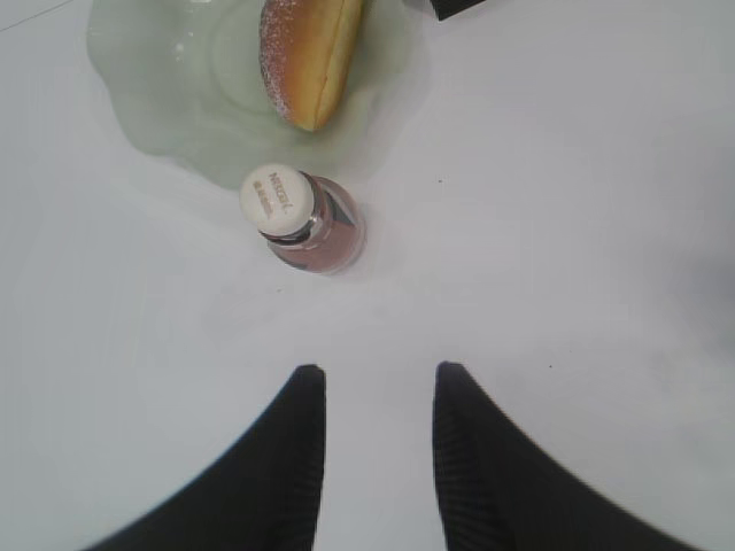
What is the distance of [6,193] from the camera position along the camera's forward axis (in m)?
0.44

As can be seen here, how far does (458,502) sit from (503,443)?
0.053ft

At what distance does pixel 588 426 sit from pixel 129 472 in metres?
0.33

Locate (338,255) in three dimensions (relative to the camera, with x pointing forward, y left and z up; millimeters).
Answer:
(329, 18, 1)

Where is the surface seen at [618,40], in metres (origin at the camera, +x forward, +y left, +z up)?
(0.403, -0.177, 0.153)

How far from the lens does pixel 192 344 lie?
1.372 ft

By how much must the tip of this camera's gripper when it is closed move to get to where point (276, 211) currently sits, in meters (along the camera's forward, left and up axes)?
(0.127, 0.043, 0.052)

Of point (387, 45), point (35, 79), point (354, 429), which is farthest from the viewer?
point (35, 79)

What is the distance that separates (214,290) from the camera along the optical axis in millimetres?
419

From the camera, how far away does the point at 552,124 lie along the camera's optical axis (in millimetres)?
403

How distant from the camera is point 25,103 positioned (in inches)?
17.44

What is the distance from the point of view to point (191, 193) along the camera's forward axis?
42.5 centimetres

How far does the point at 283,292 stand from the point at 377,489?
0.15m

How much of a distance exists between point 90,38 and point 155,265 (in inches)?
6.32

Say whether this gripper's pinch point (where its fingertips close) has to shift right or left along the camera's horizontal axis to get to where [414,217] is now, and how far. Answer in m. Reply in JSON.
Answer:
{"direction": "right", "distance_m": 0.031}

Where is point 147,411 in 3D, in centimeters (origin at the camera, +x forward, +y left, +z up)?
(41.8, 16.2, -11.3)

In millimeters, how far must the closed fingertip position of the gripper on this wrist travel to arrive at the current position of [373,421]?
294

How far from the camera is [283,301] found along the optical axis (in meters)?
0.41

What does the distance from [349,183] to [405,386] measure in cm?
15.2

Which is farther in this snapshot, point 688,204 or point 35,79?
point 35,79

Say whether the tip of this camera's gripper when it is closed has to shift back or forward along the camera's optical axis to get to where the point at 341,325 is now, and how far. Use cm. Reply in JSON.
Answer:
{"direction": "forward", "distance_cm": 28.8}

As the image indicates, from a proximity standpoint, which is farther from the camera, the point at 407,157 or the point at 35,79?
the point at 35,79

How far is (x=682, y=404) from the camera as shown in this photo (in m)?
0.38

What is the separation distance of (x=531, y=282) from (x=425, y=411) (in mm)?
117

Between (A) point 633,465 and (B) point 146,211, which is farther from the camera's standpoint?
(B) point 146,211

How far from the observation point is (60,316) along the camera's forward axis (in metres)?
0.43

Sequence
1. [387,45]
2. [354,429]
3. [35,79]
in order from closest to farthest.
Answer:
[387,45], [354,429], [35,79]
